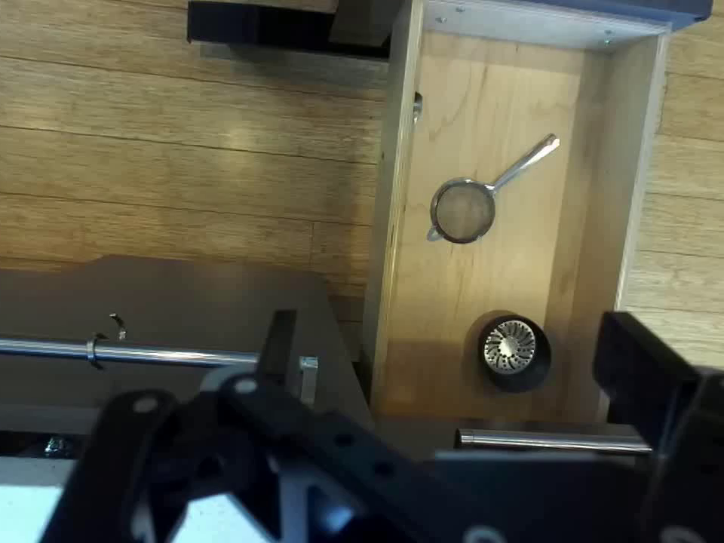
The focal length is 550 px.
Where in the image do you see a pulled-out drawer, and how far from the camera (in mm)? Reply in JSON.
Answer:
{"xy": [507, 90], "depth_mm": 640}

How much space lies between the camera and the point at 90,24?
3.325ft

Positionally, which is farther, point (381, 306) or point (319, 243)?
point (319, 243)

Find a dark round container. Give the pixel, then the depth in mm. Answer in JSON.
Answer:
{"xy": [516, 357], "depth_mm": 653}

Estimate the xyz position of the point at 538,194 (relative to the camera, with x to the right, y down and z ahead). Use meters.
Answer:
(0.208, -0.091, 0.660)

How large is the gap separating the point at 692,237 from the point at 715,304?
15.6cm

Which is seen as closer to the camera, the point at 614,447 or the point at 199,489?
the point at 199,489

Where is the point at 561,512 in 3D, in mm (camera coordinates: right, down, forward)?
(31, 37, 87)

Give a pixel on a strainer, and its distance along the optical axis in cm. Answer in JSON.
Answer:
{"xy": [463, 212], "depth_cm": 64.7}

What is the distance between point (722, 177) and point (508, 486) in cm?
129.0

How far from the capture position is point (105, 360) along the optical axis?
395 millimetres

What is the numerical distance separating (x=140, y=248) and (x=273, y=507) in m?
1.047

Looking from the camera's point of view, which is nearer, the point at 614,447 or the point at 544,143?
the point at 614,447

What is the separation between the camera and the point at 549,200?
662mm

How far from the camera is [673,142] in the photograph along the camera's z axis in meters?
1.129

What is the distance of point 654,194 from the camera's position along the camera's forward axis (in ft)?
3.747

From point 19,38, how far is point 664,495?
1238mm

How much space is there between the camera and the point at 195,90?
1.041 metres

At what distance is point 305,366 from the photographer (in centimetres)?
41.7

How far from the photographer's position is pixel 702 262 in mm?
1175
